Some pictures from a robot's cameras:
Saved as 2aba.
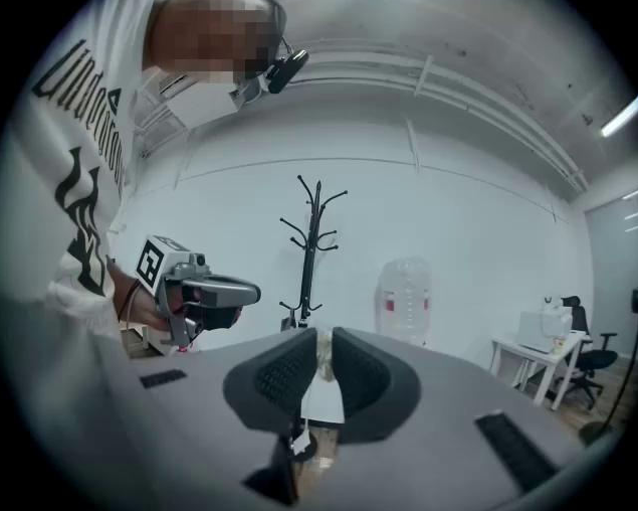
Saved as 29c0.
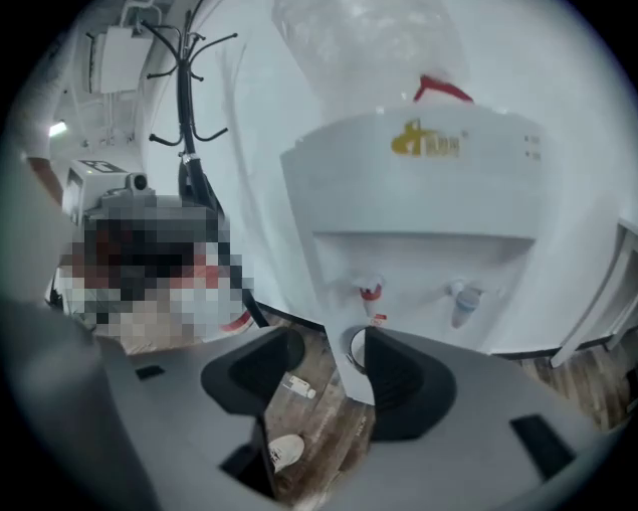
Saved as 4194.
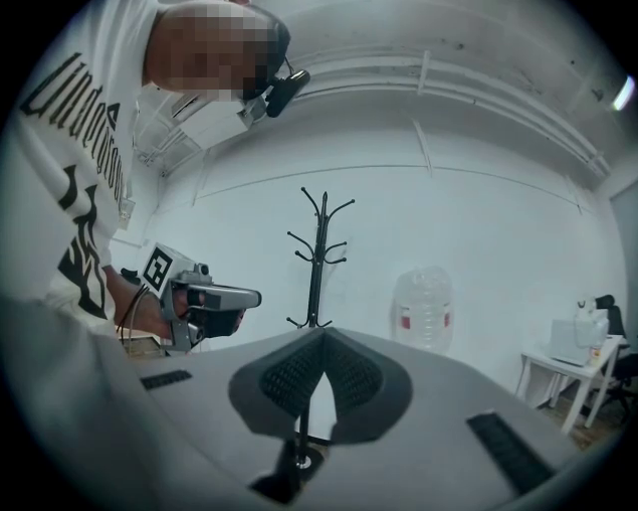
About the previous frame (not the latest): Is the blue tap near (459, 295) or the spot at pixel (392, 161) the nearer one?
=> spot at pixel (392, 161)
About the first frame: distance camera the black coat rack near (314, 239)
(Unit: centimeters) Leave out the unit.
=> 80.7
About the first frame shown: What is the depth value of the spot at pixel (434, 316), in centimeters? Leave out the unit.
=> 86.2
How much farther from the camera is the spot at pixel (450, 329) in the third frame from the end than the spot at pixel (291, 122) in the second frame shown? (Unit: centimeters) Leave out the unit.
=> 44.3
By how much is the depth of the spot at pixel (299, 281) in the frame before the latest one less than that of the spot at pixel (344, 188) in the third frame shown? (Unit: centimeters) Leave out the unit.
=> 36.9
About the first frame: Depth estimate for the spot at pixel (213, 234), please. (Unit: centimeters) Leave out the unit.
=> 119.5
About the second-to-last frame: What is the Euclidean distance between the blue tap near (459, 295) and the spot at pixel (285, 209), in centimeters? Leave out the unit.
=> 55.5
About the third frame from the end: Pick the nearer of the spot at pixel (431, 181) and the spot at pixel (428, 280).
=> spot at pixel (428, 280)
